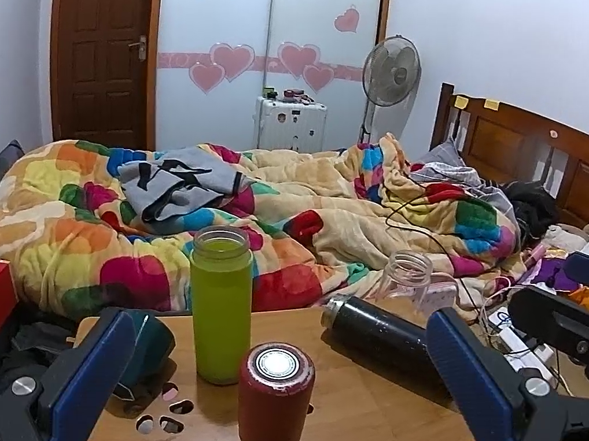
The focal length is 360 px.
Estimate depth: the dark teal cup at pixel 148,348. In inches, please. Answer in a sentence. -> From the lens, the dark teal cup at pixel 148,348 is about 13.7 inches away.
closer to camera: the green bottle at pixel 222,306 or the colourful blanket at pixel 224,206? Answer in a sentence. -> The nearer to the camera, of the green bottle at pixel 222,306 and the colourful blanket at pixel 224,206, is the green bottle.
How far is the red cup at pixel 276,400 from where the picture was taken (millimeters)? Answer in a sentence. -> The depth of the red cup at pixel 276,400 is 241 millimeters.
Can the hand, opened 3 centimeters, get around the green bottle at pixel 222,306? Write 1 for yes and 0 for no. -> 0
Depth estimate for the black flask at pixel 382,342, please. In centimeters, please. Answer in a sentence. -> Looking through the camera, the black flask at pixel 382,342 is about 40.8 centimeters away.
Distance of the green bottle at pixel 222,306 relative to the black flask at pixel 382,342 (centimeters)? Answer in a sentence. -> The vector from the black flask at pixel 382,342 to the green bottle at pixel 222,306 has a length of 20.9 centimeters.
